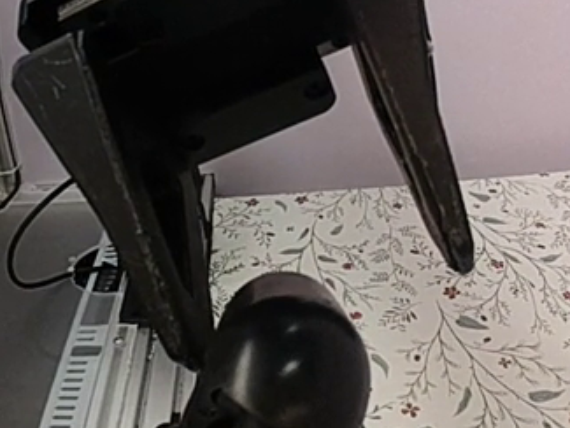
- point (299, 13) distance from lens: 15.5 centimetres.
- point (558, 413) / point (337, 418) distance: 45.9 centimetres.
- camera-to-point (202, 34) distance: 14.3 centimetres.
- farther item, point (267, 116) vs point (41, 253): Point (41, 253).
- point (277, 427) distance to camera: 6.9 centimetres.
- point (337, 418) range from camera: 7.1 centimetres.
